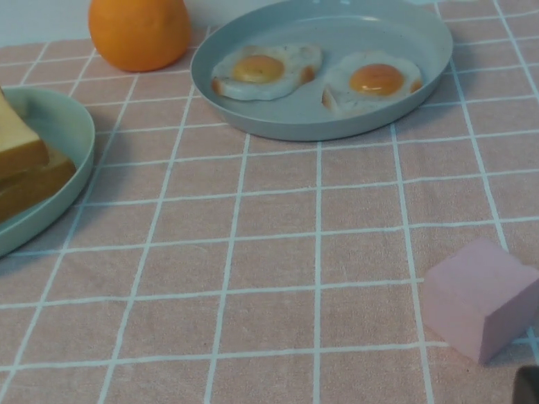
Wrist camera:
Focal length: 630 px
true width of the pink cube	5.0 cm
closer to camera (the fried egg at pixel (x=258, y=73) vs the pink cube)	The pink cube
